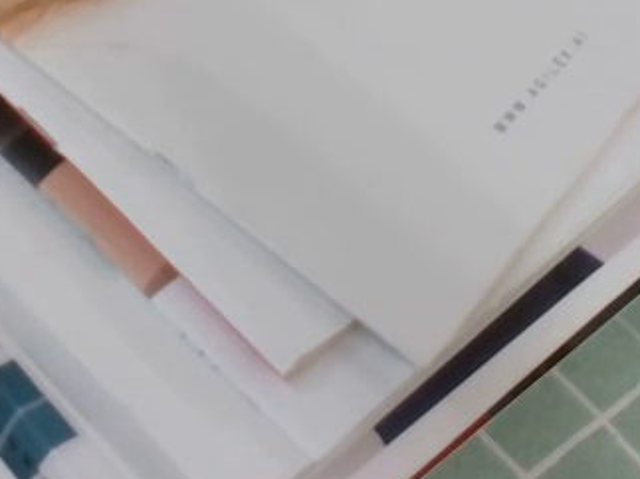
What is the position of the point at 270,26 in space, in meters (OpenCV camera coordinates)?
(-0.011, -0.049, 0.272)

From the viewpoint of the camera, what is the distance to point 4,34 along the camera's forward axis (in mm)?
244

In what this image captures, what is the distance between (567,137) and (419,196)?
4.7 cm

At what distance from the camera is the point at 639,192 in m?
0.31

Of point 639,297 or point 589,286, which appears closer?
point 589,286

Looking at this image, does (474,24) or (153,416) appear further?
(474,24)

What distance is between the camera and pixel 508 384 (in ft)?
0.87

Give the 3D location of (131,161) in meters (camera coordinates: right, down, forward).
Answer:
(-0.037, -0.016, 0.237)

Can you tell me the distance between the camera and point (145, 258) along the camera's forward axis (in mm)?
231

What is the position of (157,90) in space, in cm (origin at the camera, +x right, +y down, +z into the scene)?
(-3.4, -3.1, 24.9)

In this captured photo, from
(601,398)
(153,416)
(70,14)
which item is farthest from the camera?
(601,398)

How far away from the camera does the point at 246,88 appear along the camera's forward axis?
0.26 meters

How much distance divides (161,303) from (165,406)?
2.1 cm

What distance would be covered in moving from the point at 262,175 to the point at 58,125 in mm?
42

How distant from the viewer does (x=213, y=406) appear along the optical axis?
8.63 inches

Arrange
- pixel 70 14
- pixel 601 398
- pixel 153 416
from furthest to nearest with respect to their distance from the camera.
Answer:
1. pixel 601 398
2. pixel 70 14
3. pixel 153 416

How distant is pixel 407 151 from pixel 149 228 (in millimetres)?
62

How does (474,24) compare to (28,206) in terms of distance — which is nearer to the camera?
(28,206)

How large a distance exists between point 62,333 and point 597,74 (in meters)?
0.15

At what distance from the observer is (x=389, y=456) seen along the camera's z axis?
24.4 centimetres

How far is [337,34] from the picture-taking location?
0.910 feet

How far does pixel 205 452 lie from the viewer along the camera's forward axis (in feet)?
0.70

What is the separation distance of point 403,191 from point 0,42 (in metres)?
0.09
